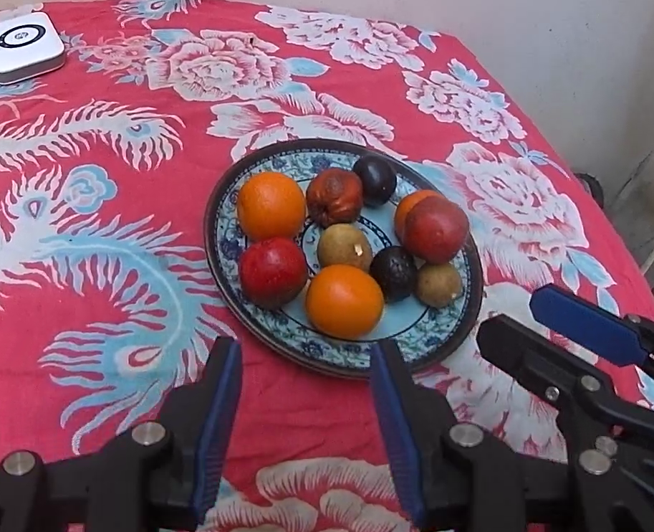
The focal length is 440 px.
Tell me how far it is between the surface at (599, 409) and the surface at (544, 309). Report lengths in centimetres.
7.8 cm.

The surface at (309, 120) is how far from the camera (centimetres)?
29.8 cm.

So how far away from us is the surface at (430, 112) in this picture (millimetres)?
353 mm.

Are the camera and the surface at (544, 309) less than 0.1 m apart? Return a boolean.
False

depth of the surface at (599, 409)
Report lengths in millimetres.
106 mm.

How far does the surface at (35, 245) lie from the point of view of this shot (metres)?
0.183 m.

